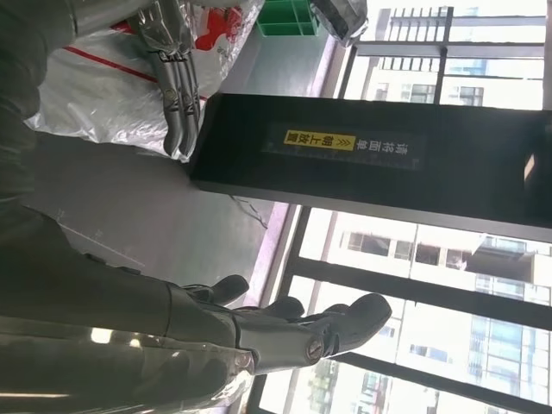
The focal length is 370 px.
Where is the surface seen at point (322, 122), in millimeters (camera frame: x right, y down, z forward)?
(63, -113, 502)

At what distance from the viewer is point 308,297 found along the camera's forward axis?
2.39 metres

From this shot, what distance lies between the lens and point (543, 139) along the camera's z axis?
41.1 centimetres

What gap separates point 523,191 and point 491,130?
85mm

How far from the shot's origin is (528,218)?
38.6 cm

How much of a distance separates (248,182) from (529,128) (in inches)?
13.55

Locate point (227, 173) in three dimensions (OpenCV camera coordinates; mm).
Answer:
(-66, -45, 508)

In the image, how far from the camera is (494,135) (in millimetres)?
431

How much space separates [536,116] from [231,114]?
1.284ft

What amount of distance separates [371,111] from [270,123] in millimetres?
138

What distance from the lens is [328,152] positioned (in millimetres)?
482

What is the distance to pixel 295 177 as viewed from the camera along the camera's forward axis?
1.573 ft

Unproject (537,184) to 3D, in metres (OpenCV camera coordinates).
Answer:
(0.288, -0.025, 0.395)

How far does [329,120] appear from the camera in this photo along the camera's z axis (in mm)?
501

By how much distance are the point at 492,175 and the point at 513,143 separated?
0.158 feet

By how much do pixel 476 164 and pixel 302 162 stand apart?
0.684ft

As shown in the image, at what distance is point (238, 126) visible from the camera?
53.3 centimetres

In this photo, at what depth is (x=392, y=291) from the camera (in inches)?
88.70
